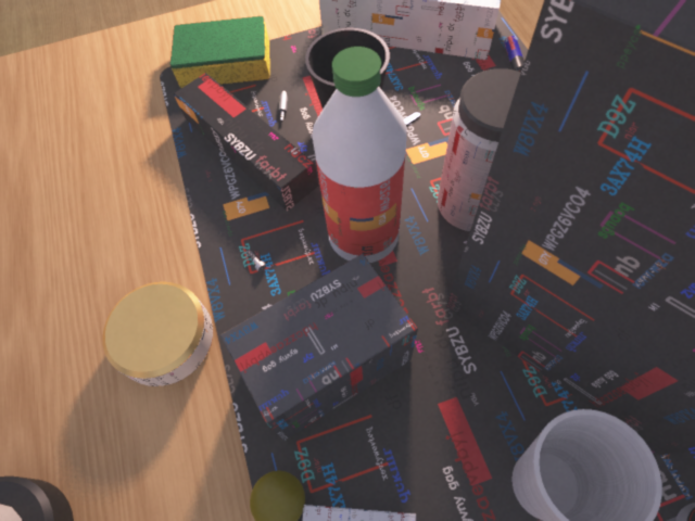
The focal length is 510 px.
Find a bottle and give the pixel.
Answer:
(361, 159)

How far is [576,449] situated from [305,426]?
0.660 feet

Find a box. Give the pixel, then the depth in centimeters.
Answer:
(248,141), 50.2 centimeters

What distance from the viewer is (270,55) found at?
2.014 ft

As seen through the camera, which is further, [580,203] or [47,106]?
[47,106]

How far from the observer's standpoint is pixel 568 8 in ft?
0.606

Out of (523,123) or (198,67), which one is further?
(198,67)

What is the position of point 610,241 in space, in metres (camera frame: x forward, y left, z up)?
(0.257, -0.133, 0.010)

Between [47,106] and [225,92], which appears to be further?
[47,106]

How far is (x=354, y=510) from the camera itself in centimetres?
35.7

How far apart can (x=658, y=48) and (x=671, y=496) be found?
1.132ft

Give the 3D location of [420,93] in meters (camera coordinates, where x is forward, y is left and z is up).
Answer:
(0.573, -0.083, 0.188)

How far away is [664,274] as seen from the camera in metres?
0.249

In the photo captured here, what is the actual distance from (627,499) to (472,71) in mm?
457

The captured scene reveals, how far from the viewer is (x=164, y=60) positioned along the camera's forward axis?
24.42 inches

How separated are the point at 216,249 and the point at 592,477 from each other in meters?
0.366

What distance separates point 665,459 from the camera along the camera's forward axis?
0.387 meters

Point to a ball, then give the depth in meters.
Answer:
(277, 497), 0.352 meters

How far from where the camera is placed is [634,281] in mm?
266

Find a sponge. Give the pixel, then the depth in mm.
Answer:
[222,50], 571 mm

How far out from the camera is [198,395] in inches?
16.85
